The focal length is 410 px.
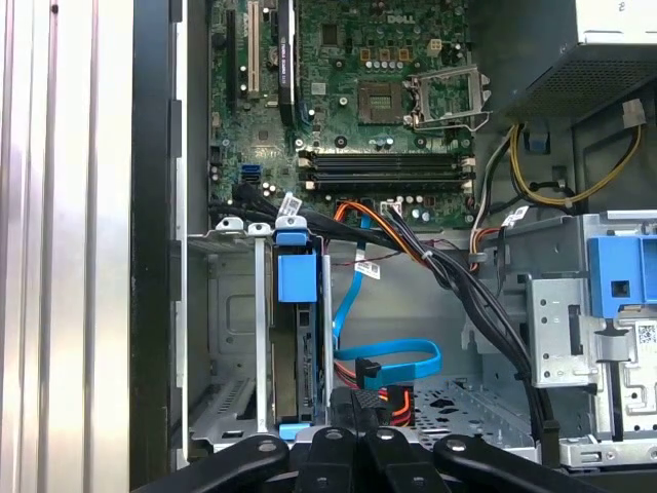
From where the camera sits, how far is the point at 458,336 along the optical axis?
390mm

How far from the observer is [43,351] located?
0.364m

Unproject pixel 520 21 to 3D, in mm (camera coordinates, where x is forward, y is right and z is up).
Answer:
(309, 149, 178)

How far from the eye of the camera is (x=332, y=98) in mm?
381

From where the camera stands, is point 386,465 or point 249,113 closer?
point 386,465

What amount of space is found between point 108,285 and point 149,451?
8.55 inches

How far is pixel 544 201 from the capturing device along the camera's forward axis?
34.6cm

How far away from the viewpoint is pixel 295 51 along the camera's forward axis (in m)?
0.311

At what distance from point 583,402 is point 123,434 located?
0.366 m

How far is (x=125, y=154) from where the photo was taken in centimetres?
38.4

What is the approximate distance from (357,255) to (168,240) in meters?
0.157

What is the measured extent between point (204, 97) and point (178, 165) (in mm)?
179

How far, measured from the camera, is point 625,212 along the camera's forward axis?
0.230 metres

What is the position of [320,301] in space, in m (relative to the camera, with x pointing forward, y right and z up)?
(0.238, -0.004, -0.029)

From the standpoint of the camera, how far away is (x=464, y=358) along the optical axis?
0.389 metres

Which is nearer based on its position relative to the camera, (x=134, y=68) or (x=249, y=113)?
(x=134, y=68)

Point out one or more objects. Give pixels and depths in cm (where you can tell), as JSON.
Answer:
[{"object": "disk", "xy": [296, 350], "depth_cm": 23.0}, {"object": "green motherboard", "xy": [359, 92], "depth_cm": 38.1}, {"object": "blue data cable", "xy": [409, 371]}, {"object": "silver drive cage", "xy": [221, 340], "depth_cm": 37.2}]

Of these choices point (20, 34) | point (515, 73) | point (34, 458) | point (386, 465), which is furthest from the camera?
point (20, 34)
